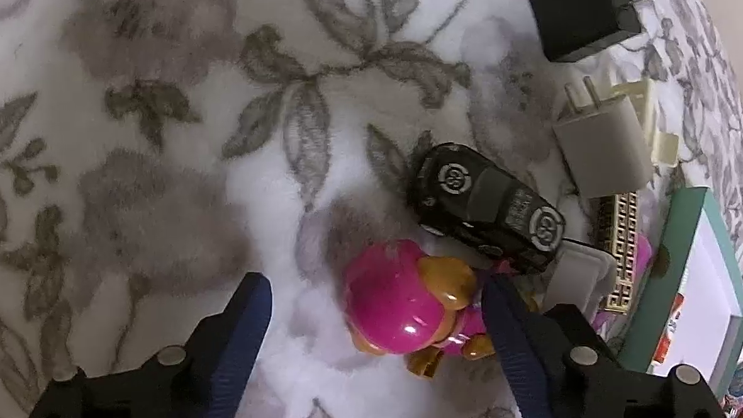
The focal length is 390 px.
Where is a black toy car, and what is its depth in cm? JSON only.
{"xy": [485, 210], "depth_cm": 13.8}
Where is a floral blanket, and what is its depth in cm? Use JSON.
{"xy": [136, 75], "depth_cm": 11.4}
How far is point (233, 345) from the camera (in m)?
0.076
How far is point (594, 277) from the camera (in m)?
0.133
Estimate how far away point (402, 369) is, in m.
0.145
